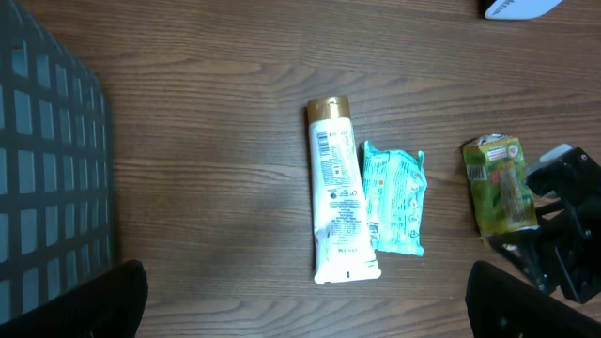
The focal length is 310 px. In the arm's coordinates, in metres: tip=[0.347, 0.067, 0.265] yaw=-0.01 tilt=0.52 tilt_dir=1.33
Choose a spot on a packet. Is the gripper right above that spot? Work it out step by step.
Packet: at (500, 183)
Where the gripper would land: (270, 209)
Gap right in the picture ≈ 0.267 m
Gap up in the picture ≈ 0.032 m
Picture right, in the arm's axes = (cos(yaw), sin(yaw)) = (cos(-0.01), sin(-0.01)) = (1.000, -0.010)
Picture up, in the arm's axes = (-sin(yaw), cos(yaw)) = (0.010, 1.000)
Move = gap right × picture right + gap up × picture up = 0.267 × (1.000, -0.010) + 0.032 × (0.010, 1.000) = (0.267, 0.029) m
Goal = tip + move = (0.347, 0.067) + (0.267, 0.029) = (0.614, 0.096) m
Length of the move = √(0.267² + 0.029²) = 0.269 m
Lined up (within 0.02 m)? 0.269 ≥ 0.02, so no
